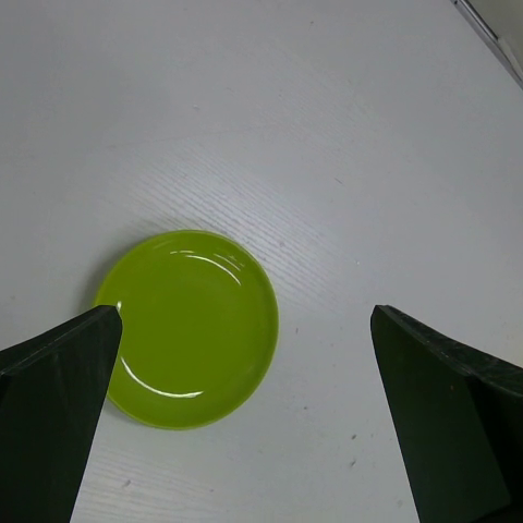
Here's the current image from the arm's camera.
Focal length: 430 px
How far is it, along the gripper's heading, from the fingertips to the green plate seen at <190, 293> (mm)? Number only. 110
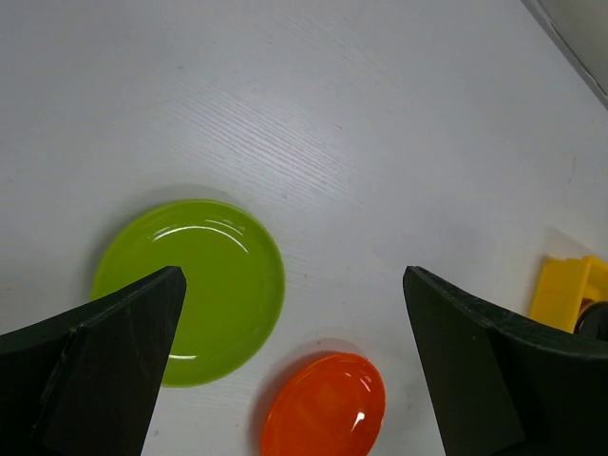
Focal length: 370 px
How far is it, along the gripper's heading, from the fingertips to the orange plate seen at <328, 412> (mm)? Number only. 15
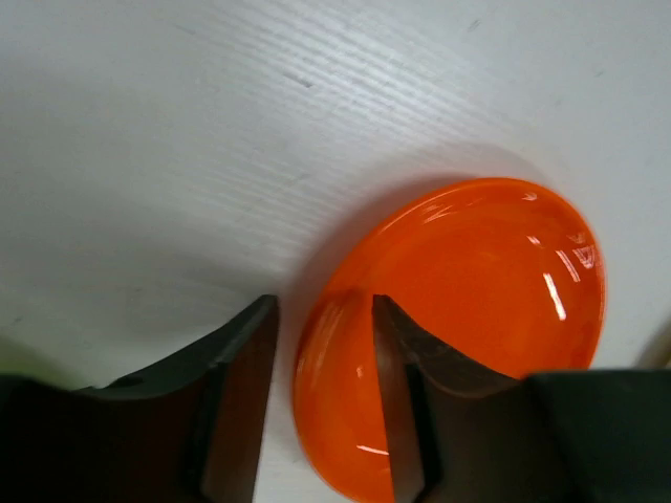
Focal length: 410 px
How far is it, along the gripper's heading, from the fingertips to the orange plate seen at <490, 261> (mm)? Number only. 25
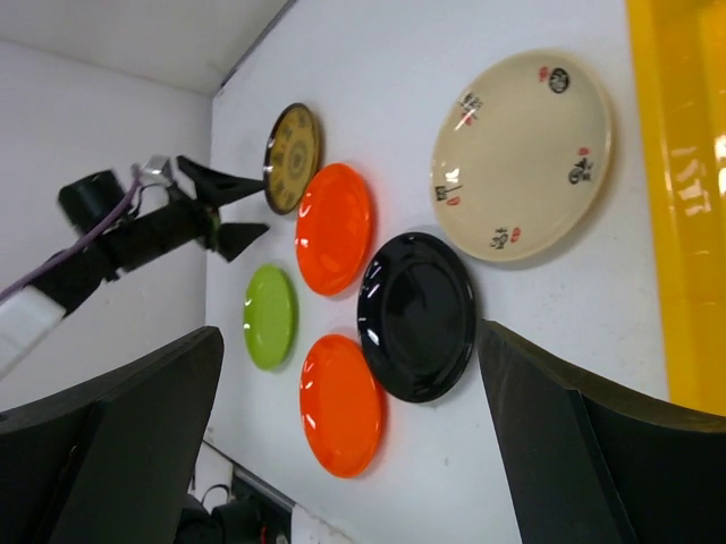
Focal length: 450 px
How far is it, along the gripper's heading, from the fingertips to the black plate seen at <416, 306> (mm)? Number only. 157
